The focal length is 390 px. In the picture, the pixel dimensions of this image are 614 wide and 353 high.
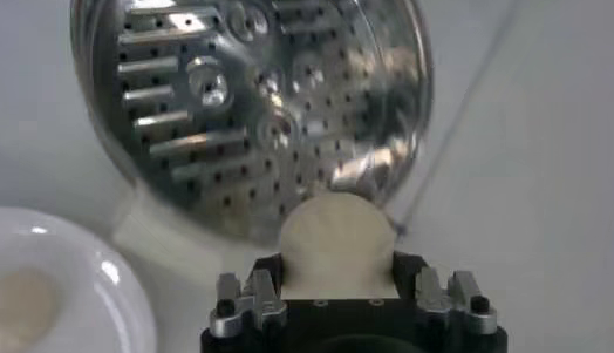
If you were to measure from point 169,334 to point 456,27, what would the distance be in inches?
26.24

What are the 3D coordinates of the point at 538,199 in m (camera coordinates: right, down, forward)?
(0.456, 0.046, 0.740)

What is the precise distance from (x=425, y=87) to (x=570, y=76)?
1.394 feet

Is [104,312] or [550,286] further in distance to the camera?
[550,286]

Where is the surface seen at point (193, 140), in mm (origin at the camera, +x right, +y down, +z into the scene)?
(-99, -32, 343)

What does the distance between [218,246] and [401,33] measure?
0.268 metres

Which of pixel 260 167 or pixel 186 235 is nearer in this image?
pixel 186 235

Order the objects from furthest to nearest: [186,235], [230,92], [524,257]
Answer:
1. [524,257]
2. [230,92]
3. [186,235]

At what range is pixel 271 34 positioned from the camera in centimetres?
37.5

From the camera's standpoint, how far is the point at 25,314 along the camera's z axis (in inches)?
16.00

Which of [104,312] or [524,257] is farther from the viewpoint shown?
[524,257]

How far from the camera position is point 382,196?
0.348 meters

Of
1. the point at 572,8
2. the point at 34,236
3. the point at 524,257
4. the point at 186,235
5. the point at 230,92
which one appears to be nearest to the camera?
the point at 186,235

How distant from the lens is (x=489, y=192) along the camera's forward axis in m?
0.682

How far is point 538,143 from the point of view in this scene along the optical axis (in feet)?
2.373

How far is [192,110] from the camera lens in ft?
1.125

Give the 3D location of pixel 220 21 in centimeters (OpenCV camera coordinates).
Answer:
(-7.8, -14.1, 35.4)

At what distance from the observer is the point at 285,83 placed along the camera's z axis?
381 mm

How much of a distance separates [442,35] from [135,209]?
59.7 cm

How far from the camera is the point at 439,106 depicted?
2.174 feet

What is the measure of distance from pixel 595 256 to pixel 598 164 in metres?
0.199

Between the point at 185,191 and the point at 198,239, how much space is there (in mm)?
63

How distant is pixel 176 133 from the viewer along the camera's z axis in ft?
1.104
